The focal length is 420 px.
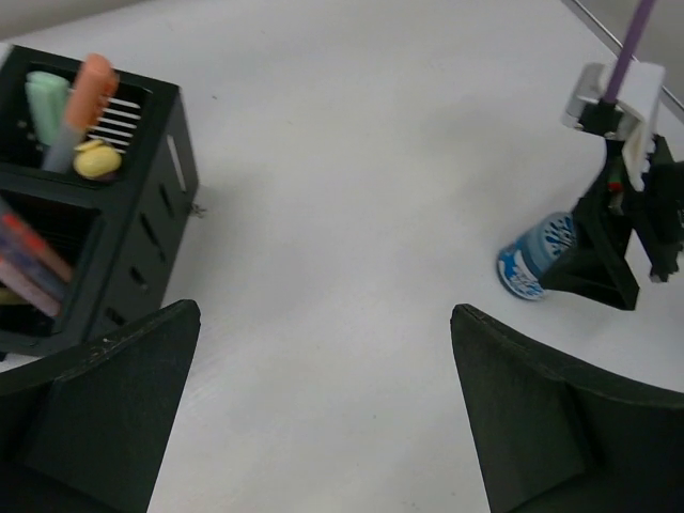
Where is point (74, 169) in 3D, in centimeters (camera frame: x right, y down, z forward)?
(-16.7, -5.9, 26.1)

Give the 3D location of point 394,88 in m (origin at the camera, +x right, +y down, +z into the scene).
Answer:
(0.068, -0.207, 0.492)

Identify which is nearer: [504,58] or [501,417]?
[501,417]

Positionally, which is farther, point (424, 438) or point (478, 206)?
point (478, 206)

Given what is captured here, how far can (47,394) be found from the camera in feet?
0.240

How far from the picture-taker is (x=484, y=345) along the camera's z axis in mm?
116

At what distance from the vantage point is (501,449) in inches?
4.08

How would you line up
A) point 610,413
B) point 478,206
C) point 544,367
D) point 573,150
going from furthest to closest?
point 573,150, point 478,206, point 544,367, point 610,413

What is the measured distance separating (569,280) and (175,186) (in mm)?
324

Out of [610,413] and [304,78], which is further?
[304,78]

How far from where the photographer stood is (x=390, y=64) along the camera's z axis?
1.656 feet

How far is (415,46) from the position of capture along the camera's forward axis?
0.524 meters

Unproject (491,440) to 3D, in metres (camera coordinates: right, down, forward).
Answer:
(0.041, 0.048, 0.111)

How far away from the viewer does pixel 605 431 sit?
0.064m

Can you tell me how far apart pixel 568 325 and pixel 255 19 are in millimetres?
488

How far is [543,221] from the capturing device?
0.371 meters

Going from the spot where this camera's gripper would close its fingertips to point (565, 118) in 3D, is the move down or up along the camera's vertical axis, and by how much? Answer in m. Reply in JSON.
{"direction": "up", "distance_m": 0.110}

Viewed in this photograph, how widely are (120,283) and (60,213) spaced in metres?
0.056

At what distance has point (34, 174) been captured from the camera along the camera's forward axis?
0.243 m

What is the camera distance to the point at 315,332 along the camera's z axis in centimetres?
37.1

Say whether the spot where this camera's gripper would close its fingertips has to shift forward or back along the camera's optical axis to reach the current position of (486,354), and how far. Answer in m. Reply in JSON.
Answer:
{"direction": "back", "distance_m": 0.035}

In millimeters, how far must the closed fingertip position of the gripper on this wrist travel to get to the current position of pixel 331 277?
243

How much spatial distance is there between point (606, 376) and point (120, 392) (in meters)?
0.107

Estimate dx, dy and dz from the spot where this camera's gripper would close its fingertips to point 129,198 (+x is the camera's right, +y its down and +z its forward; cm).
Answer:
(-12.0, -5.6, 10.0)

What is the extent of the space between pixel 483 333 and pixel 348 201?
0.320 m

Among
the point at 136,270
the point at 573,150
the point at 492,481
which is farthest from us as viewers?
the point at 573,150

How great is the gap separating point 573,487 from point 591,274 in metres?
0.291
